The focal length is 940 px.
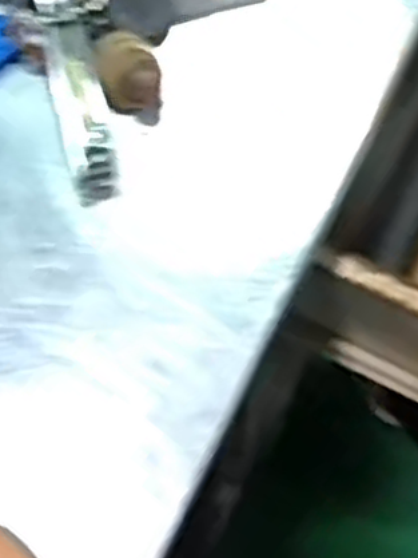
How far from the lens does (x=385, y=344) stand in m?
0.44

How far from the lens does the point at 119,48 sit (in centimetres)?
31.5

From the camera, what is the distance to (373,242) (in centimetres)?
48.5

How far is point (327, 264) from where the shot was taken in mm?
360
